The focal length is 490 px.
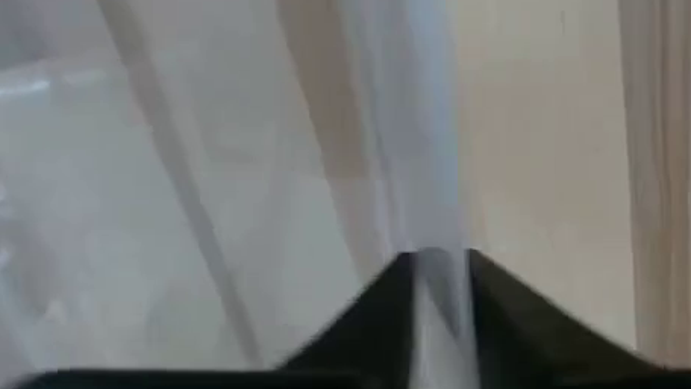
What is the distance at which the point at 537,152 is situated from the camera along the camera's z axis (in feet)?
0.47

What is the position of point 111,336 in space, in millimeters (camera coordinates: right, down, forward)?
(-70, 43, 155)

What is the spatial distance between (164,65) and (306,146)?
0.04 m

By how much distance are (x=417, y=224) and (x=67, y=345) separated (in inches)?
4.38

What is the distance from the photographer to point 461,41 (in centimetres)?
13.0

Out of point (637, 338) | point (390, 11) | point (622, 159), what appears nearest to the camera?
point (390, 11)

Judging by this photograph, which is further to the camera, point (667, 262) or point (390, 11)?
point (667, 262)

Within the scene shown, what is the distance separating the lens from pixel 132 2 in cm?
12.2

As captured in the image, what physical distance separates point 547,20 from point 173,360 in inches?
5.96

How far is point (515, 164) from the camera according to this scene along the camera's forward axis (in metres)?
0.14

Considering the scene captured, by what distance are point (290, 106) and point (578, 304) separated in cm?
11.4

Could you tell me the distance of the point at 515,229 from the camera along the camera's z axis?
15.1cm

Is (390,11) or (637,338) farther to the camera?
(637,338)

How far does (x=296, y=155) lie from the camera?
0.14 m

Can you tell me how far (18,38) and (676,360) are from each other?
225 millimetres

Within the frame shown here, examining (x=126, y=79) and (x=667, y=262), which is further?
(x=667, y=262)

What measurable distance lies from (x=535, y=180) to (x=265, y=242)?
0.08 metres

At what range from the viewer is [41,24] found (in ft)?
0.40

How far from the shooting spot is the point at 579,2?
0.417ft

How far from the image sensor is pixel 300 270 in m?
0.15

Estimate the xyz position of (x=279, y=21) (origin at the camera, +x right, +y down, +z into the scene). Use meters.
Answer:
(-0.016, -0.044, 0.127)

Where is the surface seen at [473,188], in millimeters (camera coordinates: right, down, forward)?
(38, -2, 145)

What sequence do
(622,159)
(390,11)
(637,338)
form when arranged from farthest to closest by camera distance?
(637,338)
(622,159)
(390,11)
